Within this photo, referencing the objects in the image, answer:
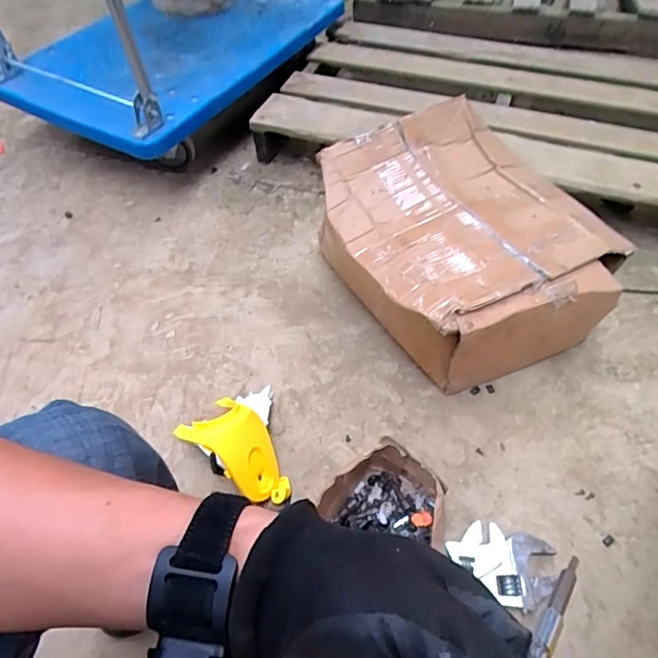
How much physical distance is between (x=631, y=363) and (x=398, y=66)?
1.023 metres

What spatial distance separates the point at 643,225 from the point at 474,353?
0.634m

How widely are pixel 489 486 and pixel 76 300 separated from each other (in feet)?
2.835

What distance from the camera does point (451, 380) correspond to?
820 mm

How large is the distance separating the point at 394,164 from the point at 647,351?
578 mm

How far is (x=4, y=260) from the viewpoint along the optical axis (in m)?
1.095

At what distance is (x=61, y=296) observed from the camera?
1016 millimetres

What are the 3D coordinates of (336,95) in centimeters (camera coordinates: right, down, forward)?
(1.9, -58.9, 124.1)

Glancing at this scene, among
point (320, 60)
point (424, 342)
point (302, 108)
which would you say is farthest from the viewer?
point (320, 60)

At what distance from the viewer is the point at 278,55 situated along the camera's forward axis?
1.308 m

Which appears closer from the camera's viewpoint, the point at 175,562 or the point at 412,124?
the point at 175,562

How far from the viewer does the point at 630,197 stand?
3.280 feet

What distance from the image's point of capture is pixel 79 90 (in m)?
1.135

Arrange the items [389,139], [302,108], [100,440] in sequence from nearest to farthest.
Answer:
[100,440], [389,139], [302,108]

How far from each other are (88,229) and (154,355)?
1.312ft

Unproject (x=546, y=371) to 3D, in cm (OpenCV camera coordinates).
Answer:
(38.8, 7.6, 87.7)

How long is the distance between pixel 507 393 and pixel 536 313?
0.192 meters

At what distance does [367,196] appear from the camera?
0.861 m

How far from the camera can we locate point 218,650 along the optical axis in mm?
215

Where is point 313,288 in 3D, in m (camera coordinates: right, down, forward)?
(-0.033, -0.084, 1.009)

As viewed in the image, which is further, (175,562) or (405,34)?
(405,34)

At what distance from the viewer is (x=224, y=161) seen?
122.8 centimetres
